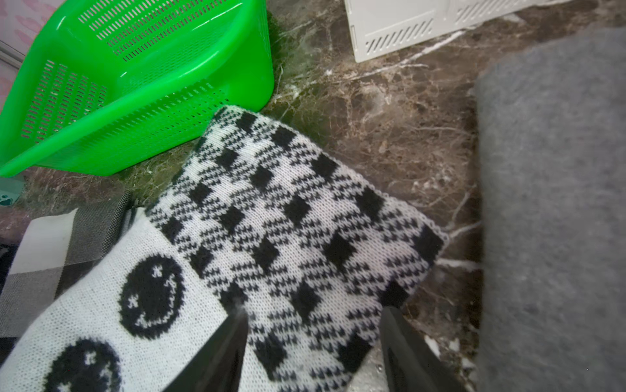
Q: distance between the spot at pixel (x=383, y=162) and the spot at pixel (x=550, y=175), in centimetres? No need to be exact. 10 centimetres
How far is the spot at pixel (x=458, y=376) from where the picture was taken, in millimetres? 143 millimetres
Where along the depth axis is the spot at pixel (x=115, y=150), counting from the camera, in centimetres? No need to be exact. 26 centimetres
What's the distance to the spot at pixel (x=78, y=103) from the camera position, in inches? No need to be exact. 13 inches
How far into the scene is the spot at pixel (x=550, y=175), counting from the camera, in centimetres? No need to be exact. 12 centimetres
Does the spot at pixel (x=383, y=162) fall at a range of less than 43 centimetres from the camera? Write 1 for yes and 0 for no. 1
